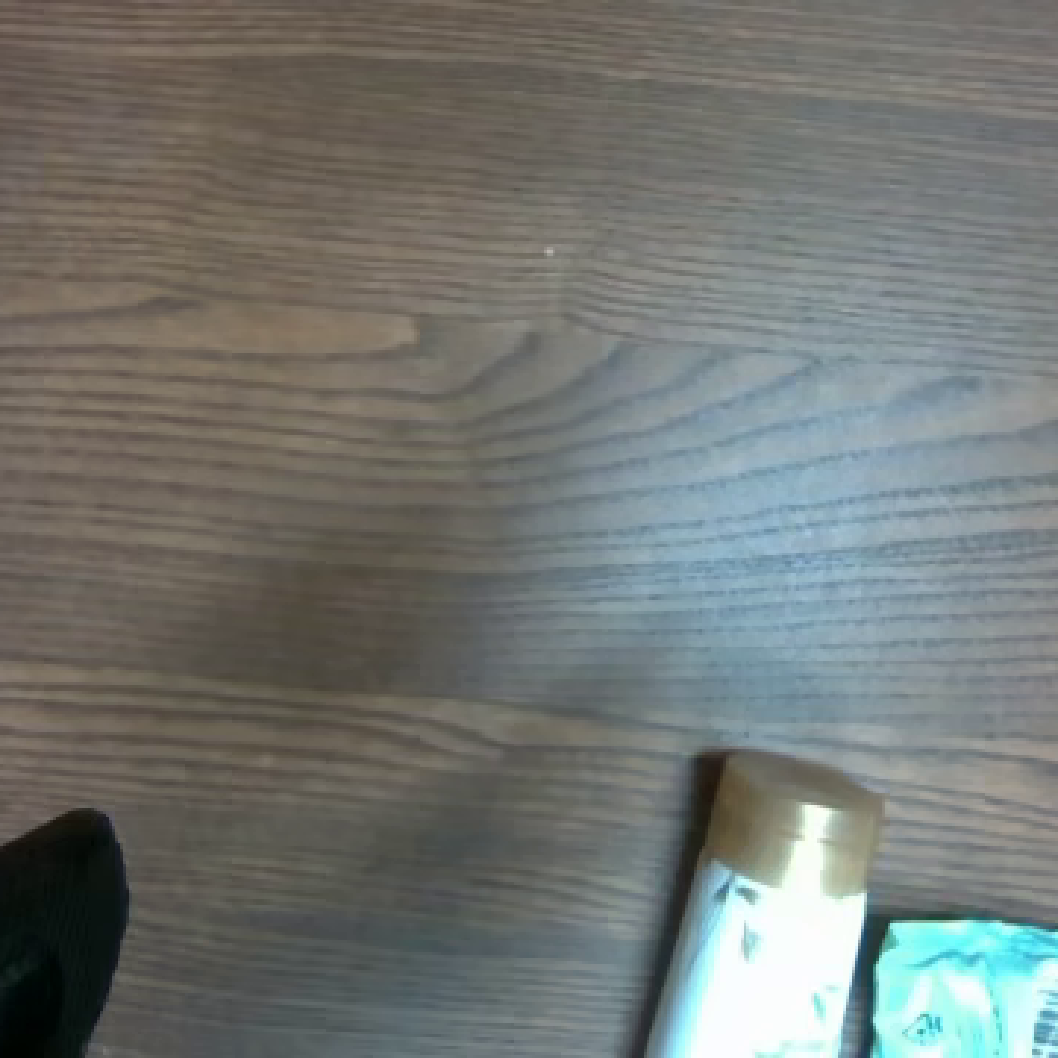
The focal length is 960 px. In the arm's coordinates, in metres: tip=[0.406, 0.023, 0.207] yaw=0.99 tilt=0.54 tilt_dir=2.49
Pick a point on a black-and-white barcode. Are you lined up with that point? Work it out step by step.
Black-and-white barcode: pixel (1050, 1003)
Where the gripper would land: (578, 691)
Gap right in the image ≈ 0.143 m
Gap up in the image ≈ -0.092 m
Image right, in the arm's axes = (cos(yaw), sin(yaw)) = (cos(0.99), sin(0.99)) = (0.549, 0.836)
Image up, in the arm's axes = (-sin(yaw), cos(yaw)) = (-0.836, 0.549)
Move = gap right × image right + gap up × image up = 0.143 × (0.549, 0.836) + (-0.092) × (-0.836, 0.549) = (0.155, 0.069) m
Target = tip + move = (0.406, 0.023) + (0.155, 0.069) = (0.561, 0.092) m
Distance to move = √(0.155² + 0.069²) = 0.170 m
Lined up (within 0.02 m)? 0.170 ≥ 0.02, so no
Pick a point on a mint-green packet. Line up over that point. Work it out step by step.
Mint-green packet: pixel (991, 985)
Where the gripper would land: (578, 691)
Gap right in the image ≈ 0.124 m
Gap up in the image ≈ -0.086 m
Image right, in the arm's axes = (cos(yaw), sin(yaw)) = (cos(0.99), sin(0.99)) = (0.549, 0.836)
Image up, in the arm's axes = (-sin(yaw), cos(yaw)) = (-0.836, 0.549)
Move = gap right × image right + gap up × image up = 0.124 × (0.549, 0.836) + (-0.086) × (-0.836, 0.549) = (0.140, 0.056) m
Target = tip + move = (0.406, 0.023) + (0.140, 0.056) = (0.546, 0.079) m
Distance to move = √(0.140² + 0.056²) = 0.151 m
Lined up already (within 0.02 m)? 0.151 ≥ 0.02, so no
